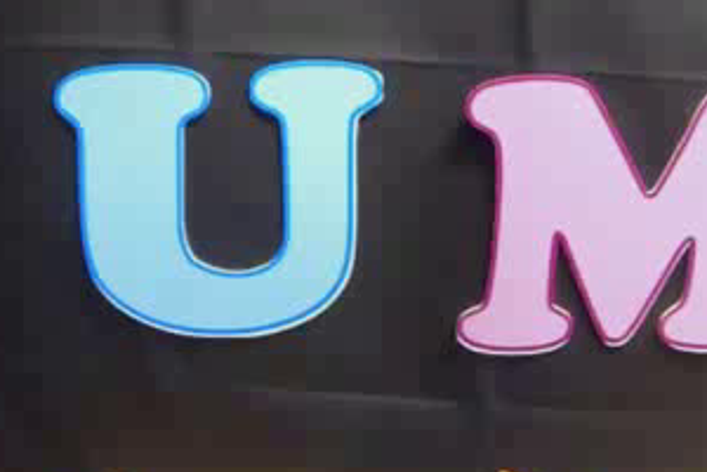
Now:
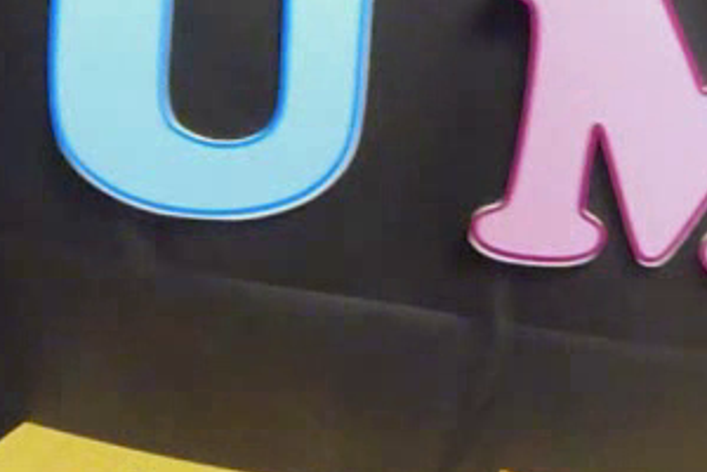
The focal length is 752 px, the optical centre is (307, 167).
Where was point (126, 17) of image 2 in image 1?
[145, 169]
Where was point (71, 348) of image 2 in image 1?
[112, 456]
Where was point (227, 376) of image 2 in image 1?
[255, 469]
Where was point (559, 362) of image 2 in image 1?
[547, 434]
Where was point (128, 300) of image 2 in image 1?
[162, 408]
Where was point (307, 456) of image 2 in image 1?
out of view
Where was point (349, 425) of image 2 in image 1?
out of view
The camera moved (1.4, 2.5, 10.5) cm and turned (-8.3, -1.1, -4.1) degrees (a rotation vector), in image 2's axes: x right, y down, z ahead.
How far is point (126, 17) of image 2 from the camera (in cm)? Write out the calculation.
Same point in image 1: (145, 169)
Lens distortion: too large to triangulate
Depth ≈ 62.6 cm
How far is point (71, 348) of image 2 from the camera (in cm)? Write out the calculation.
Same point in image 1: (112, 456)
Lens distortion: too large to triangulate
Depth ≈ 72.6 cm
